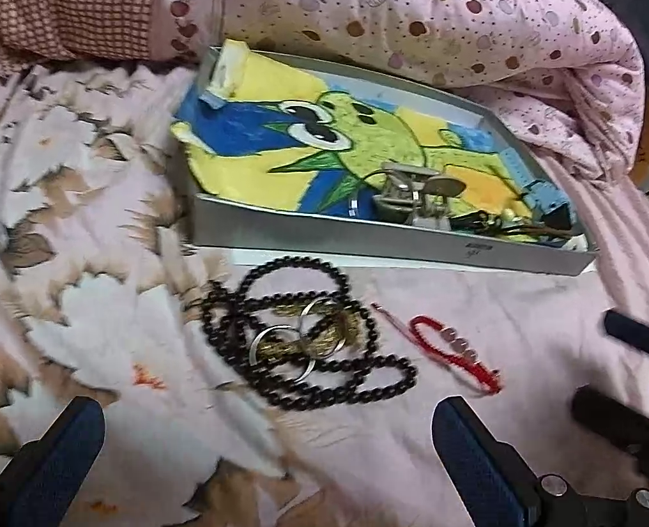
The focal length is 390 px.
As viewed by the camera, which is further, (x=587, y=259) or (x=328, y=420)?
(x=587, y=259)

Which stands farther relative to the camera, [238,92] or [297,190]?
[238,92]

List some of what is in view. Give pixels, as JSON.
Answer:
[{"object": "dark bead necklace", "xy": [364, 388]}, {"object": "rings", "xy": [272, 340]}, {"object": "dark bead strand", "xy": [307, 343]}]

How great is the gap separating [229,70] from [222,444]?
1.038ft

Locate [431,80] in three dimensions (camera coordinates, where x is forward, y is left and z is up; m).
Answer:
(0.409, -0.130, 0.211)

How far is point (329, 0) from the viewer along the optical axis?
0.305 m

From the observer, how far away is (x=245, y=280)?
19.9cm

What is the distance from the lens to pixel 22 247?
0.160 meters

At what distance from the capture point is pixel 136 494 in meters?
0.110

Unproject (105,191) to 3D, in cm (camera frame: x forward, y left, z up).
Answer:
(20.7, 13.0, 4.5)

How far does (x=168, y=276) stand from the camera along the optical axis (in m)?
0.184

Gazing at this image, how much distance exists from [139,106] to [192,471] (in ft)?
0.990

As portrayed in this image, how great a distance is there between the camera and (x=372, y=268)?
0.233 m

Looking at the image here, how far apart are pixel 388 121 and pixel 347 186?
5.80 inches

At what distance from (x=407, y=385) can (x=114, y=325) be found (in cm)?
14.0

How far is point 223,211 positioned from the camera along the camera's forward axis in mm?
192

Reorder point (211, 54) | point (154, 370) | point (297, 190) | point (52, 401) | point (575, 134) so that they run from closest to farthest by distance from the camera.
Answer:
point (52, 401), point (154, 370), point (297, 190), point (211, 54), point (575, 134)

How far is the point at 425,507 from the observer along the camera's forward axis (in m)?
0.138
